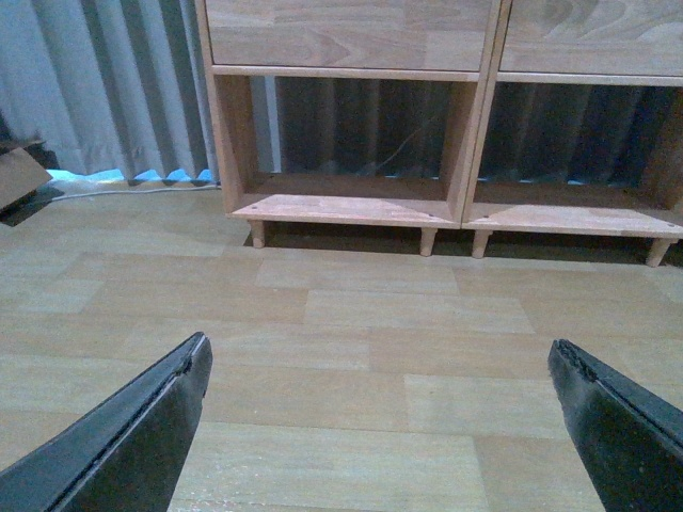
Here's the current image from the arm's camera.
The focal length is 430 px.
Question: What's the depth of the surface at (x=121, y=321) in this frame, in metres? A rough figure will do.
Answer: 0.90 metres, roughly.

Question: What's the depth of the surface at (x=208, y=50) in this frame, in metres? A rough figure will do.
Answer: 0.87 metres, roughly.

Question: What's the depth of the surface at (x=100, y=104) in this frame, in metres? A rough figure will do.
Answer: 1.23 metres, roughly.

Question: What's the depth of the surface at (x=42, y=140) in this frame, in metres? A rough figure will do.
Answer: 1.29 metres, roughly.

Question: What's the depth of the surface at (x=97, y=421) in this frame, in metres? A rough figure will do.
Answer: 0.07 metres, roughly.

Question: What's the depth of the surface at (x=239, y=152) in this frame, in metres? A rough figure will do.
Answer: 1.07 metres, roughly.

